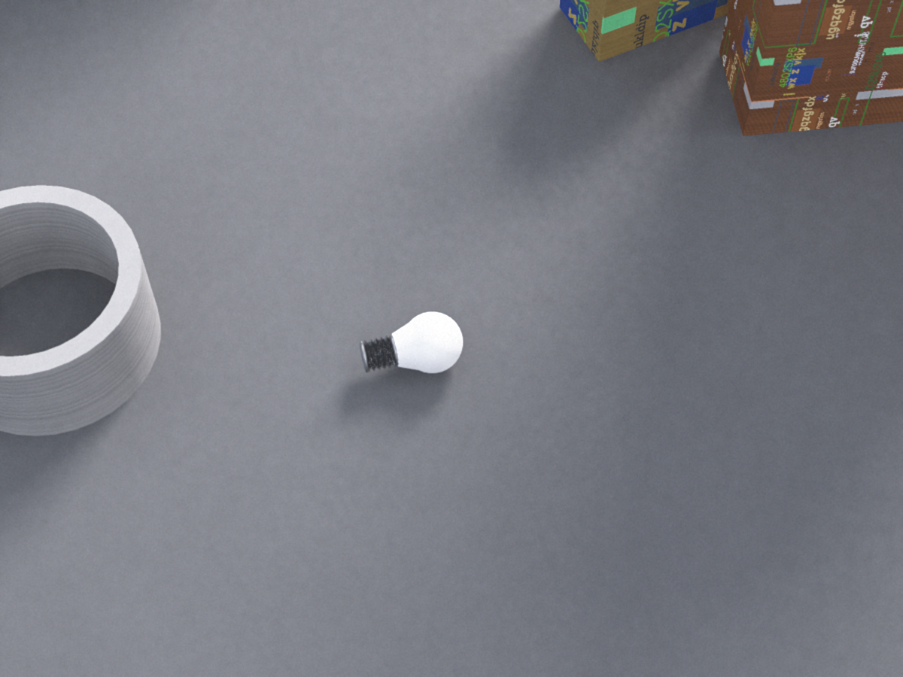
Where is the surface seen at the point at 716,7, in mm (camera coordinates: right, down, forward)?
(130, -163, 736)

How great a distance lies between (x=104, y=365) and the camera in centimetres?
59.8

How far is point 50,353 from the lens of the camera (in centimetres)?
58.3

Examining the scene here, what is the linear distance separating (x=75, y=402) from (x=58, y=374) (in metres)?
0.023

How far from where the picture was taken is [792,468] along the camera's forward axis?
0.608 m

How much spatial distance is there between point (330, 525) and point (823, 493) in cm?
19.9

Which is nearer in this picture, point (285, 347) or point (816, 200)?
point (285, 347)

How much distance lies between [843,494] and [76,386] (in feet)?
1.021

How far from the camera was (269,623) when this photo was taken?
57.3 cm

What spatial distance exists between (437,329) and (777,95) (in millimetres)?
199

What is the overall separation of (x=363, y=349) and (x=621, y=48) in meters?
0.218

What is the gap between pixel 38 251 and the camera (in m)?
0.651

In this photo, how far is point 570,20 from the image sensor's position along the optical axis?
74.1 cm

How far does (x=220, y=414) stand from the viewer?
62.3 cm

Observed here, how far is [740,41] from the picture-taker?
69.1cm

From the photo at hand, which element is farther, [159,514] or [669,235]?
[669,235]

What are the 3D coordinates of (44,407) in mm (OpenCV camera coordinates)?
(-163, 28, 599)

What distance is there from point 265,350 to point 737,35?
10.40 inches

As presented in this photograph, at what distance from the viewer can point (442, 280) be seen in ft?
2.162

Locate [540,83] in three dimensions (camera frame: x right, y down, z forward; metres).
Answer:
(0.043, -0.124, 0.721)

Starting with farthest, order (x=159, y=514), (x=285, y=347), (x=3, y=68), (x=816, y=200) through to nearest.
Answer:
(x=3, y=68)
(x=816, y=200)
(x=285, y=347)
(x=159, y=514)

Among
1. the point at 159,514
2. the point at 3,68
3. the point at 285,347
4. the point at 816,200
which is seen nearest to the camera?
the point at 159,514
